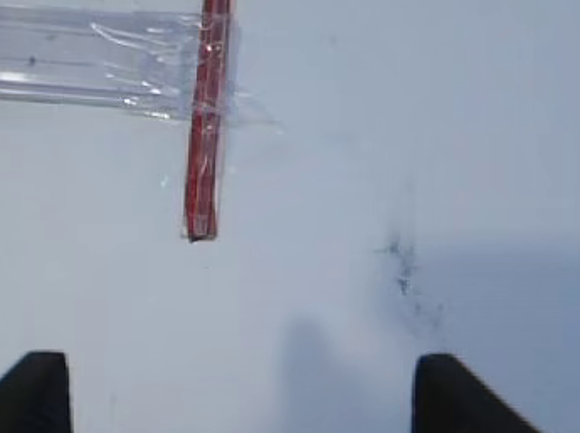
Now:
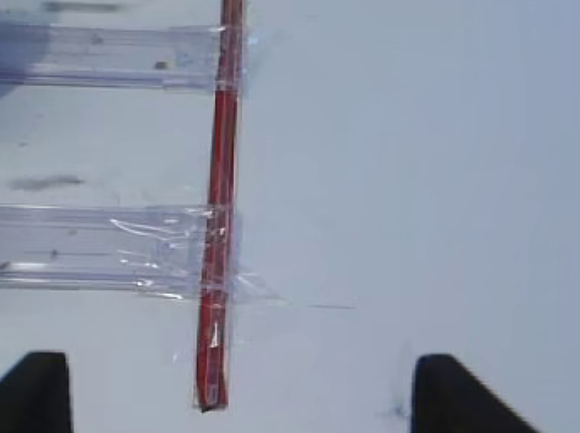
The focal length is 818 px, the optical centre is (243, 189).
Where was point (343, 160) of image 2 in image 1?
out of view
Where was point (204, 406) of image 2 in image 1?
[192, 237]
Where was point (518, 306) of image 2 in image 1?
[531, 143]
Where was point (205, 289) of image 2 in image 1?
[197, 111]
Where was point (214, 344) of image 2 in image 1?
[205, 172]
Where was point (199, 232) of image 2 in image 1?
[192, 45]
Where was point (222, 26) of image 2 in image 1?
out of view
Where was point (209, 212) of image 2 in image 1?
[204, 22]
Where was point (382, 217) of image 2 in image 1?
[395, 36]
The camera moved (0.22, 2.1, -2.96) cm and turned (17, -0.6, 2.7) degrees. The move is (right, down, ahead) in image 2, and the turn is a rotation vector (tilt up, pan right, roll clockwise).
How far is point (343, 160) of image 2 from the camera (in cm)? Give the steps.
In image 1: out of view, so can't triangulate
Depth by eye ≈ 36.3 cm
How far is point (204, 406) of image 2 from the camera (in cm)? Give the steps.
In image 1: (192, 237)
Lens distortion: small
Corrected for the turn = (192, 237) rotated by (-17, 0.6, -2.7) degrees = (206, 495)
Disparity in y = 495 − 406 = 89 px
Pixels from centre = 495 − 189 = 306 px
Depth = (focal length × move down − pixels from centre × move ahead) / disparity = (818 × 2.1 − 306 × (-2.96)) / 89 = (1717.8 − (-905.76)) / 89 = 2623.56 / 89 = 29.5 cm
